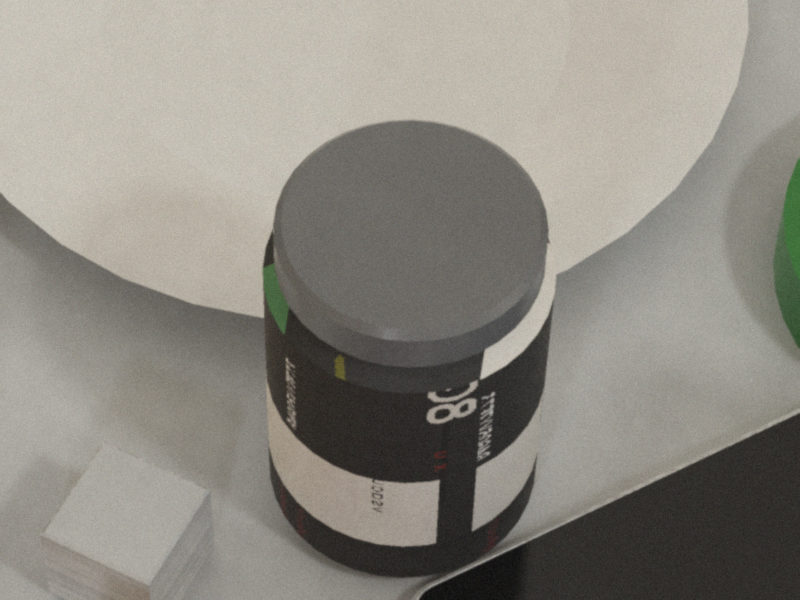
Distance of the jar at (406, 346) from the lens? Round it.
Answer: 69 cm
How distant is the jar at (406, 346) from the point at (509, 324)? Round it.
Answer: 3 cm
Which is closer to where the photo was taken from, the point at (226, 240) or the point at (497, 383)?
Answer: The point at (497, 383)
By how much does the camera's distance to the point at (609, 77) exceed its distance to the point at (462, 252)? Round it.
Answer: 17 cm
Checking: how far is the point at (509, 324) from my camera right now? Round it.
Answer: 70 cm
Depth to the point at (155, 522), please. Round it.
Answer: 76 cm
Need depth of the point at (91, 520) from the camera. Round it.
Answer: 76 cm
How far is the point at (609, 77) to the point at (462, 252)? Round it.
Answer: 18 cm
